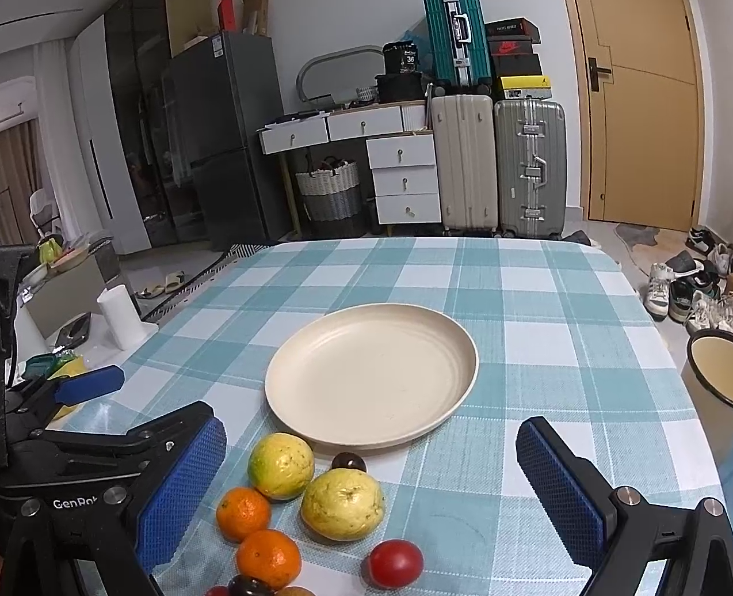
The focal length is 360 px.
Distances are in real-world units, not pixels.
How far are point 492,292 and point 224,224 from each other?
210.9 cm

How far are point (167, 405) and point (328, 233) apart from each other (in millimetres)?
1717

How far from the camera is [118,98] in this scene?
1956mm

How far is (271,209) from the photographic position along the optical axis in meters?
2.08

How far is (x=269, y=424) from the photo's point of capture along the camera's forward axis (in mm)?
294

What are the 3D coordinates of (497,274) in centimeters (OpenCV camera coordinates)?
(18.4, -3.5, 47.5)

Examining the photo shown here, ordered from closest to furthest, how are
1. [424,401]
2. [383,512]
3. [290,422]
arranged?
[383,512], [290,422], [424,401]

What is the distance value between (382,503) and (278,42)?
258.0 centimetres

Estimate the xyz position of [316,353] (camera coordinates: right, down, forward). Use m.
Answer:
(-0.053, 0.059, 0.368)

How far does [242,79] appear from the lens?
1.70 metres

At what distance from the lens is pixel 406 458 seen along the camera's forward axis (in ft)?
0.80

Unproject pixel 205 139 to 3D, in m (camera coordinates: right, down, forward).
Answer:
(-0.997, -1.001, 1.887)

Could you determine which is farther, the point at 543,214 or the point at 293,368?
the point at 543,214

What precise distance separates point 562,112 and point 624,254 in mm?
769

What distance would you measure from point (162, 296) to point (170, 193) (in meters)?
1.06

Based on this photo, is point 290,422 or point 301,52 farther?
point 301,52

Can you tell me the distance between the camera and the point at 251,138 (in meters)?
1.85

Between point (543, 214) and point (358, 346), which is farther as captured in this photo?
point (543, 214)

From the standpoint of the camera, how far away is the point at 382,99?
5.312 ft

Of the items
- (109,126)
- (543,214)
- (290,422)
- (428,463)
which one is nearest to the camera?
(428,463)

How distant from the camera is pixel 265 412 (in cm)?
30.8

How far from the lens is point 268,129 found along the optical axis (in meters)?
1.76

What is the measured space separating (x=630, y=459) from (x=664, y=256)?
6.091 feet
